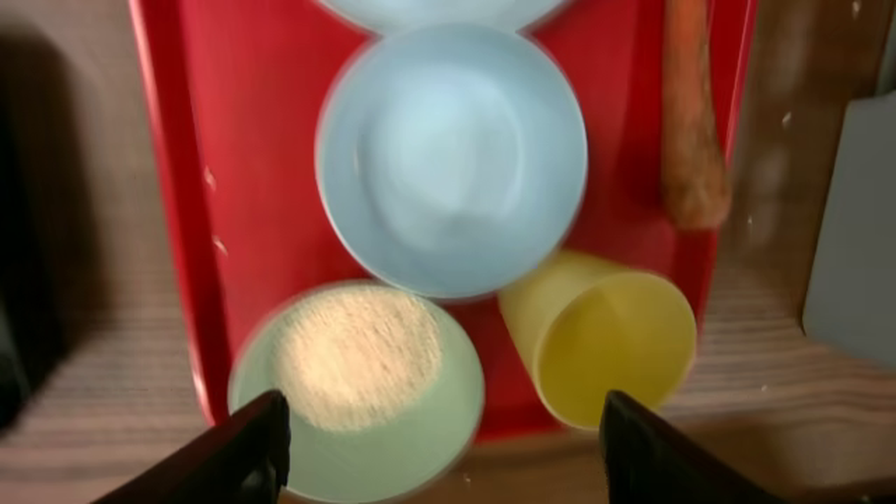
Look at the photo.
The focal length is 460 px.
With y measured upward from the image's bottom edge, which of the cup or the carrot comes first when sorting by y descending?
Answer: the carrot
A scan reads the image's pixels row by row starting from the top. Which does it reach first, the cup or the carrot?
Answer: the carrot
To centre the carrot in the photo, should the carrot be slid right or left, as seen from the camera?
Answer: left
